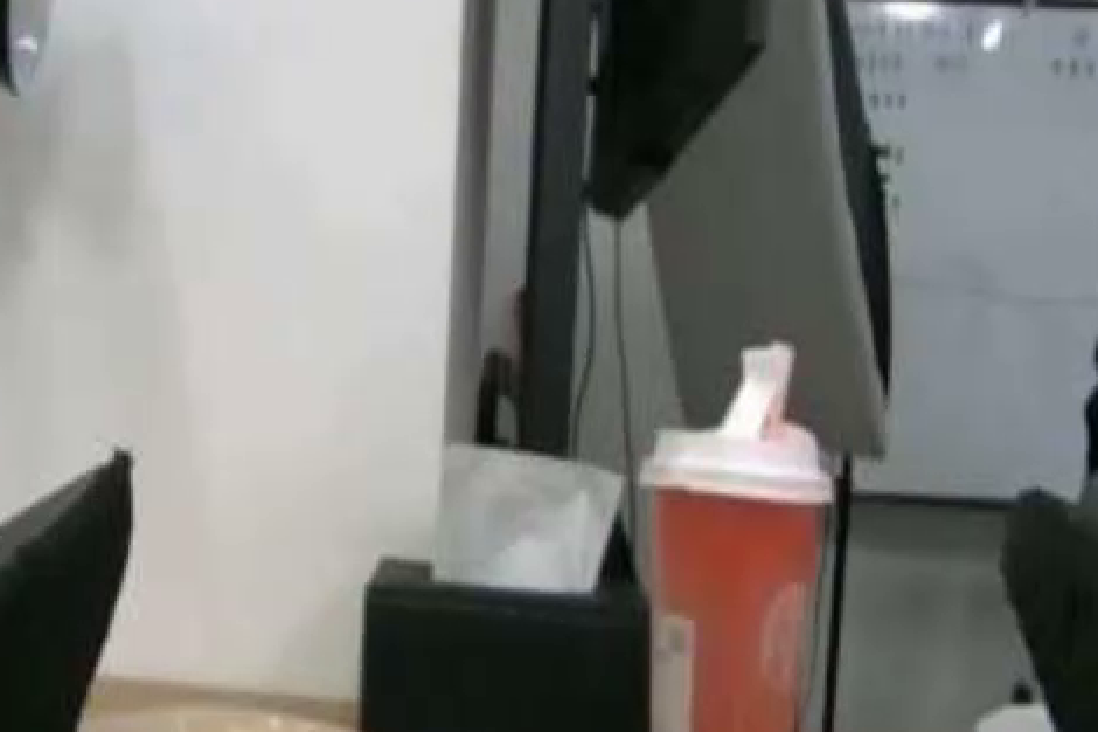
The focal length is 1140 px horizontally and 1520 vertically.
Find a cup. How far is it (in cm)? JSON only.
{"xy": [739, 494], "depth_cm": 48.7}
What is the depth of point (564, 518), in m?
0.794
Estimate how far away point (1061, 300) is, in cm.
274.3
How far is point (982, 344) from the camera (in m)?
2.755
